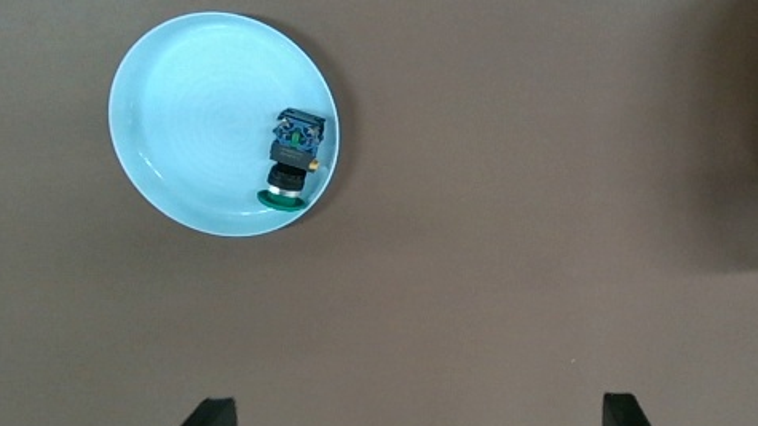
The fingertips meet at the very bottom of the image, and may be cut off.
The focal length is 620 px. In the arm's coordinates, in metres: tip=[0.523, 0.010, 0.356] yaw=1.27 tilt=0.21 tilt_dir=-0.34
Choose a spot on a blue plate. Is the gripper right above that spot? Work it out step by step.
Blue plate: at (200, 90)
Going straight down, the gripper lands at: (452, 117)
Gap right in the image ≈ -0.205 m
Gap up in the image ≈ 0.027 m
Image right, in the arm's axes = (cos(yaw), sin(yaw)) = (cos(1.27), sin(1.27)) = (0.296, 0.955)
Image up, in the arm's axes = (-sin(yaw), cos(yaw)) = (-0.955, 0.296)
Move = gap right * image right + gap up * image up = -0.205 * (0.296, 0.955) + 0.027 * (-0.955, 0.296) = (-0.086, -0.188) m
Target = tip + move = (0.523, 0.010) + (-0.086, -0.188) = (0.437, -0.178) m
Distance to move = sqrt((-0.086)^2 + (-0.188)^2) = 0.207 m
Lined up (within 0.02 m)? 0.207 >= 0.02, so no
